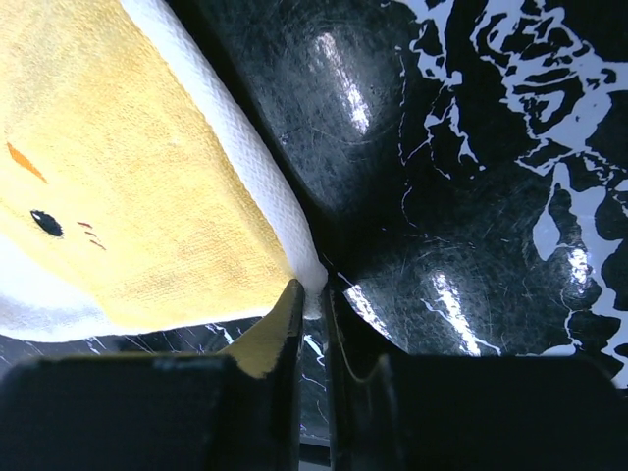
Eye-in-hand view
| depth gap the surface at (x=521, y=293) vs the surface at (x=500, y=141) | 1.0 inches |
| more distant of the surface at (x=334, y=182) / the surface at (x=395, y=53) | the surface at (x=334, y=182) |
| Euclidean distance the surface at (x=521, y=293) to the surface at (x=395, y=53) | 3.2 inches |
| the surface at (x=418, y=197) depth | 4.3 inches |
